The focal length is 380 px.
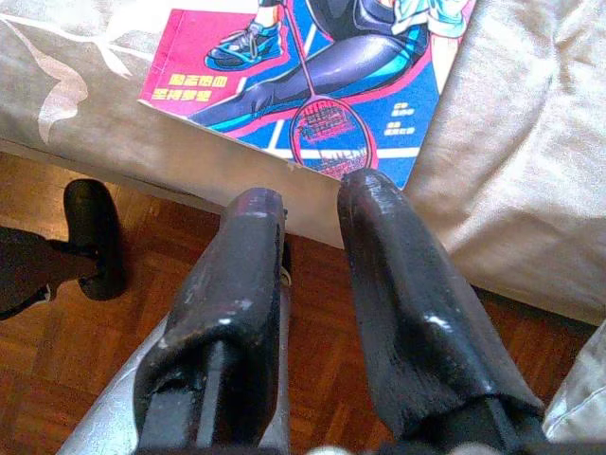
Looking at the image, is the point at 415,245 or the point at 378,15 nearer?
the point at 415,245

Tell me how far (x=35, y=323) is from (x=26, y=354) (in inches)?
2.51

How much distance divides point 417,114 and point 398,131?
0.013 m

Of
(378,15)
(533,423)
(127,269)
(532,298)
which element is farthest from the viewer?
(127,269)

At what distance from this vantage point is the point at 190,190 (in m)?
0.244

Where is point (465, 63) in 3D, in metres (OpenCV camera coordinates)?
(0.092, -0.088, 0.207)

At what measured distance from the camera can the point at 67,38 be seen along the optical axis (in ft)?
0.695

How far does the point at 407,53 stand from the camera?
20.2cm

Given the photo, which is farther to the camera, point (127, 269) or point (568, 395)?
point (127, 269)

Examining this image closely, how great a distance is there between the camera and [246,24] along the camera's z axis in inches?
8.02

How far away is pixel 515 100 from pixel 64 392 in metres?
0.857

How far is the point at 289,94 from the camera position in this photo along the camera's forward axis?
20.6 cm

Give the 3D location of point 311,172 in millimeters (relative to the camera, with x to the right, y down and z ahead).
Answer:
(8, -30, 226)

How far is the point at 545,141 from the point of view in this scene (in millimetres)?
215

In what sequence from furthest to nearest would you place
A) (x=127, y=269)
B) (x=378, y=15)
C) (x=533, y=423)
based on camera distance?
(x=127, y=269)
(x=378, y=15)
(x=533, y=423)

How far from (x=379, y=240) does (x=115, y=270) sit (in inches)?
27.73

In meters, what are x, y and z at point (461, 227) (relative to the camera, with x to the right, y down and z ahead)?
(0.098, 0.002, 0.226)

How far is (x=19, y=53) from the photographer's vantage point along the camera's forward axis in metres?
0.218

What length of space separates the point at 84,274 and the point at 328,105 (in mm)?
613

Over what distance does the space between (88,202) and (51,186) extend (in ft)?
0.319

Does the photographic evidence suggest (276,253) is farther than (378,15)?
No

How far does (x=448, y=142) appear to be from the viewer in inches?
8.39

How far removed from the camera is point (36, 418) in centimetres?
72.9
